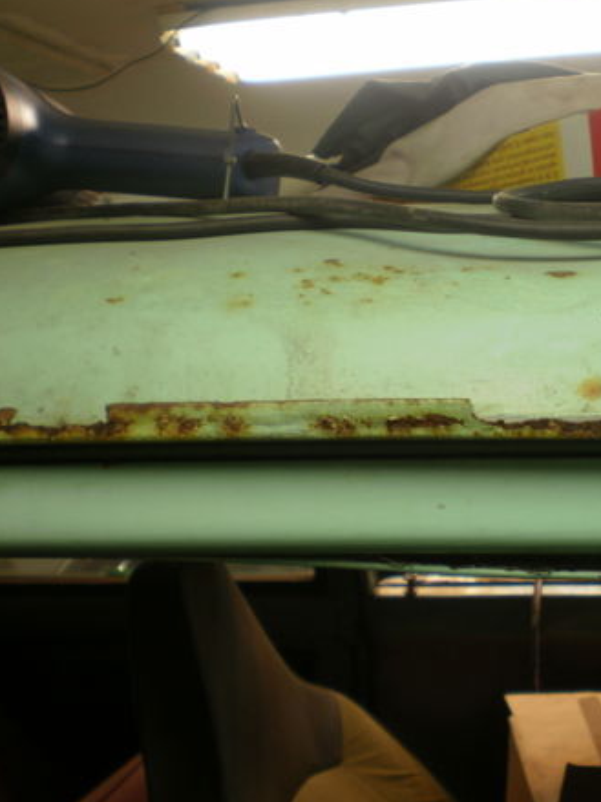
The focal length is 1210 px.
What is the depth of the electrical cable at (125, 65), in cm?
195.0
